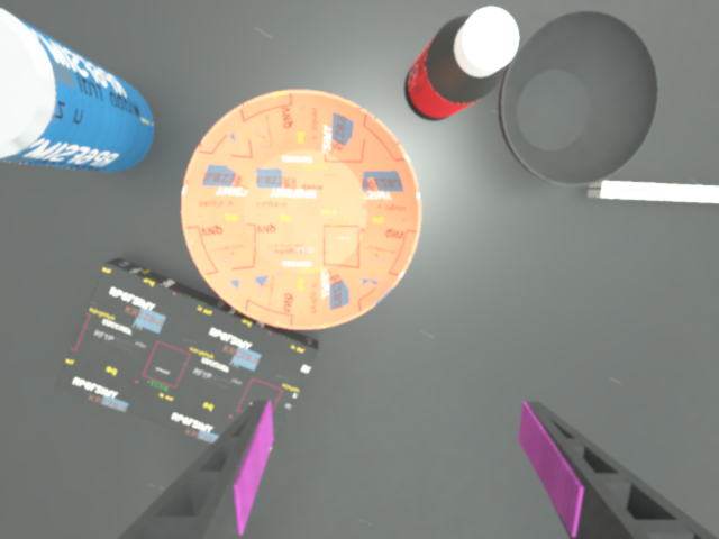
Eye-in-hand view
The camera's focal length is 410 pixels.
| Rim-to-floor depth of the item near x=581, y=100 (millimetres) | 35 |
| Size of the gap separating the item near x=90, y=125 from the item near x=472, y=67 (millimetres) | 185 |
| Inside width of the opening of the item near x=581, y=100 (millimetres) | 114 |
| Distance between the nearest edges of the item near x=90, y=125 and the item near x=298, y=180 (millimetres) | 41 |
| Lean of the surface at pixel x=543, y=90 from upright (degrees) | 90 |
